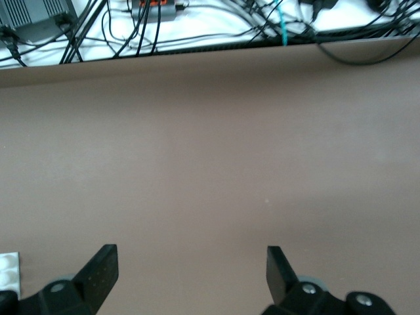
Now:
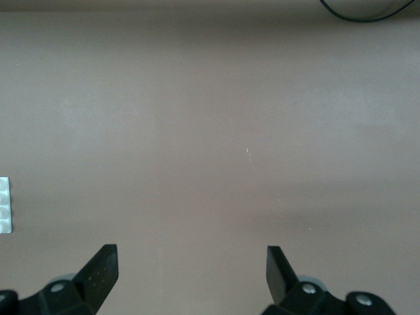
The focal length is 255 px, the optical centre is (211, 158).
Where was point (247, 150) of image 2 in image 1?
[266, 200]
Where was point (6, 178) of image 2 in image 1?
[14, 252]
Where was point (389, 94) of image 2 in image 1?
[401, 130]
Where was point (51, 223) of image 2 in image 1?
hidden
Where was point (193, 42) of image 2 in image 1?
[202, 98]
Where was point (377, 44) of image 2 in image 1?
[381, 84]
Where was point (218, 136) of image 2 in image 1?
[235, 188]
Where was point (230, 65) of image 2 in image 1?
[240, 117]
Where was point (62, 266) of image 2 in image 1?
out of view
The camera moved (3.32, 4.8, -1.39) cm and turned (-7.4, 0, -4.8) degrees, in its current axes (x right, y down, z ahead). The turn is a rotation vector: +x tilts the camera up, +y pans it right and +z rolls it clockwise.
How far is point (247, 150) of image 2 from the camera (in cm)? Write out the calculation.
Same point in image 1: (266, 200)
Lens distortion: small
Corrected for the turn = (266, 200) rotated by (7.4, 0, 4.8) degrees = (263, 171)
Parallax in y = 171 - 150 = 21 px
Pixels from centre = 171 - 158 = 13 px
Depth = (focal length · move down - pixels from centre · move ahead) / parallax = (255 · 4.8 - 13 · (-1.39)) / 21 = (1224 - (-18.07)) / 21 = 1242.07 / 21 = 59.1 cm
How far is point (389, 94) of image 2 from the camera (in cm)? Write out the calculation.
Same point in image 1: (401, 130)
Lens distortion: small
Corrected for the turn = (401, 130) rotated by (7.4, 0, 4.8) degrees = (408, 113)
Parallax in x = 408 - 389 = 19 px
Pixels from centre = 408 - 211 = 197 px
Depth = (focal length · move right - pixels from centre · move ahead) / parallax = (255 · 3.32 - 197 · (-1.39)) / 19 = (846.6 - (-273.83)) / 19 = 1120.43 / 19 = 59.0 cm
